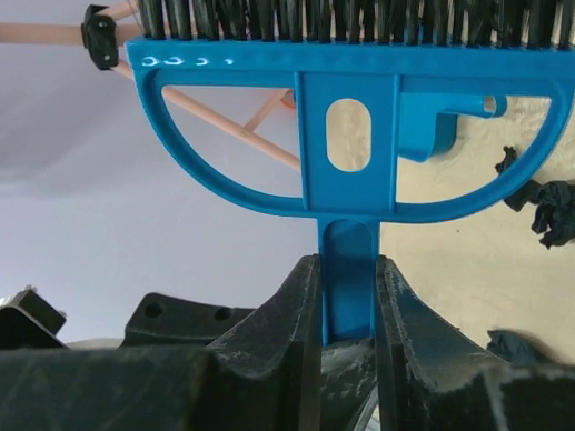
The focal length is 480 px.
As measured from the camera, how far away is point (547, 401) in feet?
0.101

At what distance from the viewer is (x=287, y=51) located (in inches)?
4.02

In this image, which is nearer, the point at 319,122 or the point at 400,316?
the point at 400,316

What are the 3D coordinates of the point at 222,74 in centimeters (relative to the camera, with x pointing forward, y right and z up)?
(11.1, -1.4, 3.1)

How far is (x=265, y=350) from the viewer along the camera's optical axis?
0.082m

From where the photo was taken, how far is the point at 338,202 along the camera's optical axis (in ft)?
0.437

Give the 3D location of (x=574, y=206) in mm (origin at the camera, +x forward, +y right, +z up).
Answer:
(278, 178, 6)

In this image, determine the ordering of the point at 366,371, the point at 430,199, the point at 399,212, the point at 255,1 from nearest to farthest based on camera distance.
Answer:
the point at 255,1
the point at 399,212
the point at 366,371
the point at 430,199

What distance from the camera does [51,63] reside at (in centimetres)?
66.1

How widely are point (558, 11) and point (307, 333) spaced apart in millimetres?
83

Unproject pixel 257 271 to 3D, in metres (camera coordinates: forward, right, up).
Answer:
(0.725, -0.041, -0.082)

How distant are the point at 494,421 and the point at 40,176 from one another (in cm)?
69.7

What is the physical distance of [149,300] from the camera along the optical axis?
0.737 feet

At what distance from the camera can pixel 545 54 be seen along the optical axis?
9.1 centimetres

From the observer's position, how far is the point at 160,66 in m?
0.110

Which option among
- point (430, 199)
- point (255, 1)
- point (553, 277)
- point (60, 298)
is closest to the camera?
point (255, 1)

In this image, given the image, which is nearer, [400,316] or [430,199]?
[400,316]

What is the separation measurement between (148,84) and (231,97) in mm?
631

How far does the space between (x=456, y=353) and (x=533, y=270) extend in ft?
0.972

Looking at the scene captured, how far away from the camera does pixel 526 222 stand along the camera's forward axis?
0.331 m

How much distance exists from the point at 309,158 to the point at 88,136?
0.611m

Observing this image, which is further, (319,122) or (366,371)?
(366,371)
